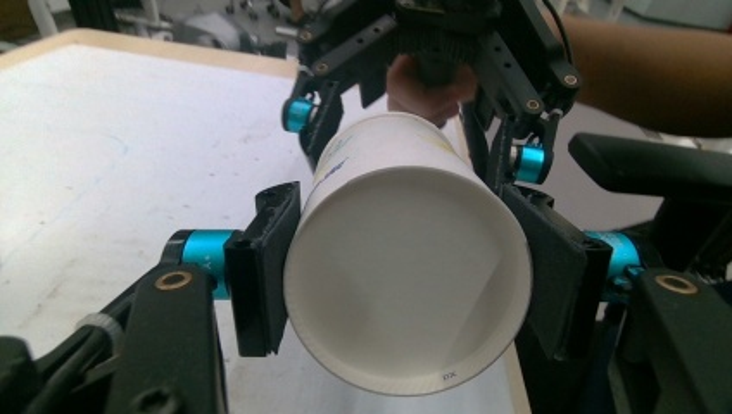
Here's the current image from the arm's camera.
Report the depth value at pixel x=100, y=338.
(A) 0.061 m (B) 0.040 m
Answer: A
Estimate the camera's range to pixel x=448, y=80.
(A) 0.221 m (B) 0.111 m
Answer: A
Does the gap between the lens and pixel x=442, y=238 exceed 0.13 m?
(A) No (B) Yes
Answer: A
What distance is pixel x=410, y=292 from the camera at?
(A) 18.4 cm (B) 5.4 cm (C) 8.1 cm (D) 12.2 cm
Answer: C
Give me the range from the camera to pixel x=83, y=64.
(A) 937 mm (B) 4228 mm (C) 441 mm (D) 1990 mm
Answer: C
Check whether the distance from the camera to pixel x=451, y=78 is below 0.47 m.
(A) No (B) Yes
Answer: B
